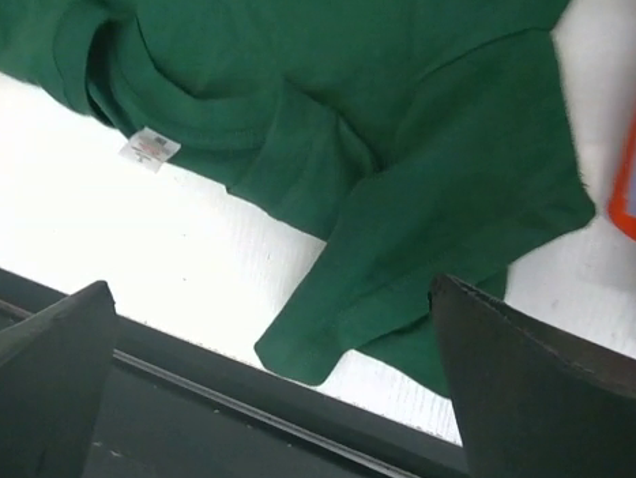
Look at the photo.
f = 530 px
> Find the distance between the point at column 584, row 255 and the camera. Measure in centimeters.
25.7
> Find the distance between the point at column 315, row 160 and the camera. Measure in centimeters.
28.2
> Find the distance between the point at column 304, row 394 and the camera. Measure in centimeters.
32.4
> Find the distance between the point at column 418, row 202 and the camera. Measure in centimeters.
25.9
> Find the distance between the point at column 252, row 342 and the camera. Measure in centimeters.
32.9
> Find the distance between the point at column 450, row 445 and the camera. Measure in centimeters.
29.6
